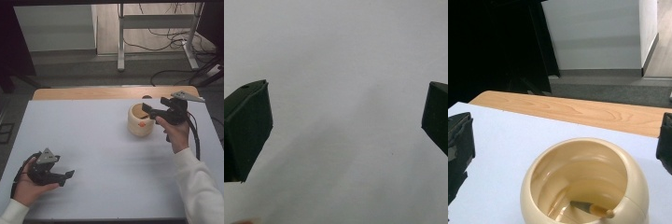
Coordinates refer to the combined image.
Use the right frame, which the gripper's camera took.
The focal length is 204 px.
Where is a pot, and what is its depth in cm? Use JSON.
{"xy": [586, 186], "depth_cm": 22.4}
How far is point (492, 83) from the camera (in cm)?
152.4
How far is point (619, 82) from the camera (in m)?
1.680
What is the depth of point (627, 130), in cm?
34.8
